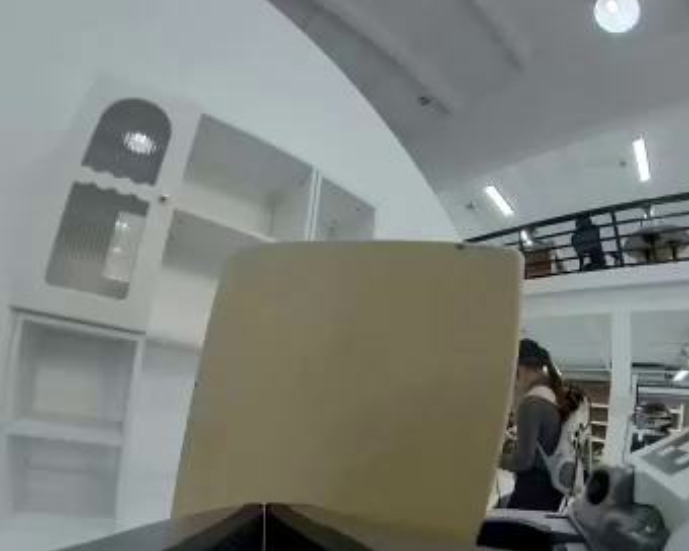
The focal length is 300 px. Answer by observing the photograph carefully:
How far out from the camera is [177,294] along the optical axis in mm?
844

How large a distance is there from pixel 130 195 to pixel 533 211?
7.165 metres

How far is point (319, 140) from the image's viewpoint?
1.430 meters

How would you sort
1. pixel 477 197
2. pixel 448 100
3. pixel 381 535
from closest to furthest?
pixel 381 535 → pixel 448 100 → pixel 477 197

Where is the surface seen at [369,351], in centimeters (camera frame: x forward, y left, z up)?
(13.9, -1.2, -3.4)

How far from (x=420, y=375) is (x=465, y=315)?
0.033 metres

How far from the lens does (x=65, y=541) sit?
330 mm

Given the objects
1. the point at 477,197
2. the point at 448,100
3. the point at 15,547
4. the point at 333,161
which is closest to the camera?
the point at 15,547

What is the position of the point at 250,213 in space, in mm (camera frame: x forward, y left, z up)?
(1081, 327, 231)

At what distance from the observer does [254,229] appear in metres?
1.078

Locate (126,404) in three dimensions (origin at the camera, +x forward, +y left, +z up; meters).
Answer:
(0.499, 0.459, -0.260)

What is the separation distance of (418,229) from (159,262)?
1.489m

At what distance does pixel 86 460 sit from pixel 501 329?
0.966 metres

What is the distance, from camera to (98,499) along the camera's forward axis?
49.9 cm

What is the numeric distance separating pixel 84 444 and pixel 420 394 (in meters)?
0.914

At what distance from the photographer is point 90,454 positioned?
53.8 centimetres

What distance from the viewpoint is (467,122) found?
511.9 cm

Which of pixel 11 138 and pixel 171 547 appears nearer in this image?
pixel 171 547

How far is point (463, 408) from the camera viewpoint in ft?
0.398

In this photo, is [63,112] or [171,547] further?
[63,112]

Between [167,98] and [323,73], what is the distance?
1.134m

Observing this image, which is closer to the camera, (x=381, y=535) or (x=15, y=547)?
(x=381, y=535)

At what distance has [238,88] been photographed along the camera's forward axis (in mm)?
1194
